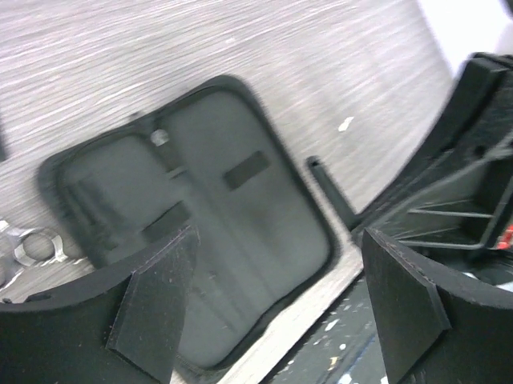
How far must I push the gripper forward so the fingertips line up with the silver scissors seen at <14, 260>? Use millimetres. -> approx. 34 millimetres
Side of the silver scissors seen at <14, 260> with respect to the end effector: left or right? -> left
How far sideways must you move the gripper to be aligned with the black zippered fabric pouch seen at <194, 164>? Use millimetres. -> left: 76 millimetres
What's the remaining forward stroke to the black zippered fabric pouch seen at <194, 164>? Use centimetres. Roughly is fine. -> approx. 13 centimetres
